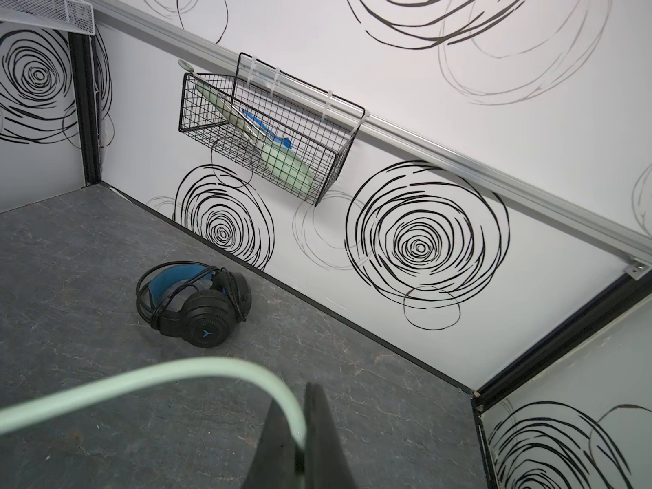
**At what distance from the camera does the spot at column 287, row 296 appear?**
Approx. 26.9 inches

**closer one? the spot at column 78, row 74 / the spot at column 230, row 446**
The spot at column 230, row 446

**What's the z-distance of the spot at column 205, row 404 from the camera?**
Approx. 16.8 inches

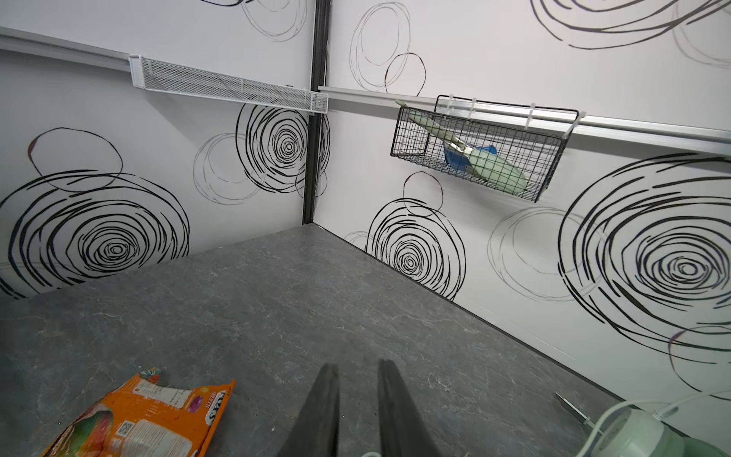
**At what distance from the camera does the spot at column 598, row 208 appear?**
Approx. 18.4 inches

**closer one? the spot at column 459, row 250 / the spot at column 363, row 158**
The spot at column 459, row 250

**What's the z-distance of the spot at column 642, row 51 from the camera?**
Approx. 15.6 inches

